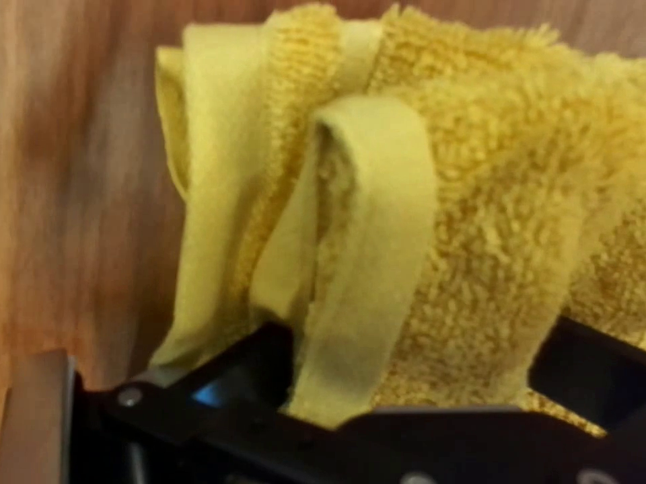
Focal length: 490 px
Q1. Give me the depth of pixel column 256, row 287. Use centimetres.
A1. 12.5 centimetres or so.

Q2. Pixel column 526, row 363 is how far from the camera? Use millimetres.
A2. 121 millimetres, roughly.

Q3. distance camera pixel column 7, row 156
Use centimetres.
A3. The depth is 12.2 centimetres.

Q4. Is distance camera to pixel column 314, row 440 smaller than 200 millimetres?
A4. yes

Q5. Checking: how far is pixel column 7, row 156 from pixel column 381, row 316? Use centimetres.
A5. My estimate is 10.1 centimetres.

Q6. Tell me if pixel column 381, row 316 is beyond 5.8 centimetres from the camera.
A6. yes

